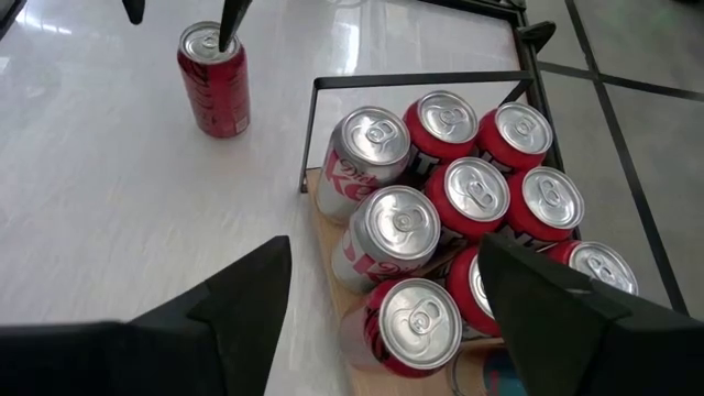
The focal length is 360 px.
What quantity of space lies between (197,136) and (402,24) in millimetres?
388

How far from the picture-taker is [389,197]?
0.841 feet

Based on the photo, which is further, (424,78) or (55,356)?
(424,78)

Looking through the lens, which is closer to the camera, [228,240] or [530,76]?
[530,76]

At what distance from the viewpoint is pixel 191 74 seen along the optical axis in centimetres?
33.3

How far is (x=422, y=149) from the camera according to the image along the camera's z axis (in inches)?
11.60

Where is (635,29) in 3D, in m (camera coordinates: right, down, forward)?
(1.850, -1.108, 2.310)

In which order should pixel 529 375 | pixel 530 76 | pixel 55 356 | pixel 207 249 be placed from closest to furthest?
pixel 55 356, pixel 529 375, pixel 530 76, pixel 207 249

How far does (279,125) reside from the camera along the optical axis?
468 mm

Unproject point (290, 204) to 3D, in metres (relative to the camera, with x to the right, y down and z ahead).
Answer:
(-0.072, 0.006, 0.426)

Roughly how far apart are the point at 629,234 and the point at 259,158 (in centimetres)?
177.5

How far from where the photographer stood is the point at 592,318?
6.6 cm

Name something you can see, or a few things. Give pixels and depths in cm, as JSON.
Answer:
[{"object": "shelf", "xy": [327, 235], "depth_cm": 36.6}, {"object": "dark rail", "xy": [418, 79], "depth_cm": 29.4}]

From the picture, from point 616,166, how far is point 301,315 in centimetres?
194.4

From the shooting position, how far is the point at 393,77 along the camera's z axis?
11.32 inches

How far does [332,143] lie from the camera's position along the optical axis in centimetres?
28.6

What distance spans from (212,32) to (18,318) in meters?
0.317

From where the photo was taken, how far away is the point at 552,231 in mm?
276
